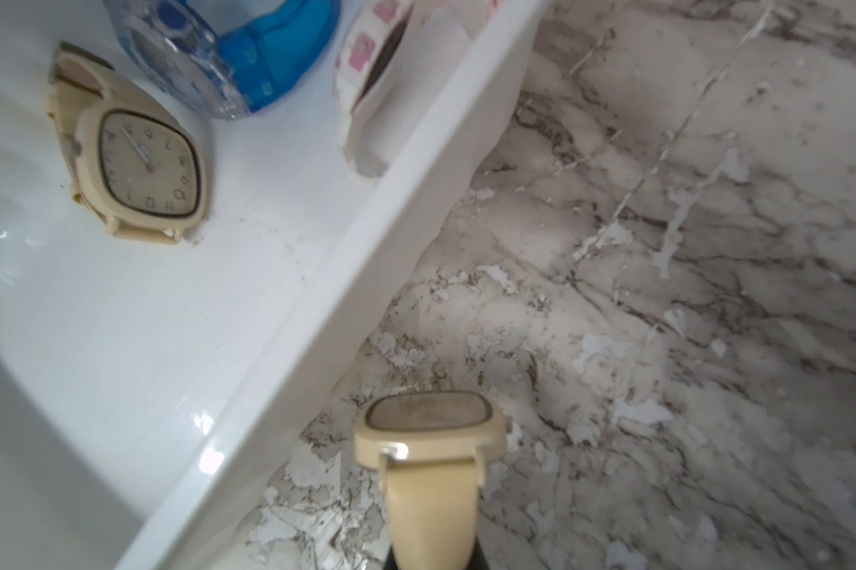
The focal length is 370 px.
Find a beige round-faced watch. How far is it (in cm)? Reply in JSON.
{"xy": [134, 162], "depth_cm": 11.2}
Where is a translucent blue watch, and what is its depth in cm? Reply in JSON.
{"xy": [227, 73], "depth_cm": 11.2}
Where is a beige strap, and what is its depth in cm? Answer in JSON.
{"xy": [422, 551], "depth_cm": 6.3}
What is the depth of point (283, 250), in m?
0.126
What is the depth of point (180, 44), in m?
0.105
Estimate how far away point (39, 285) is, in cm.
13.5
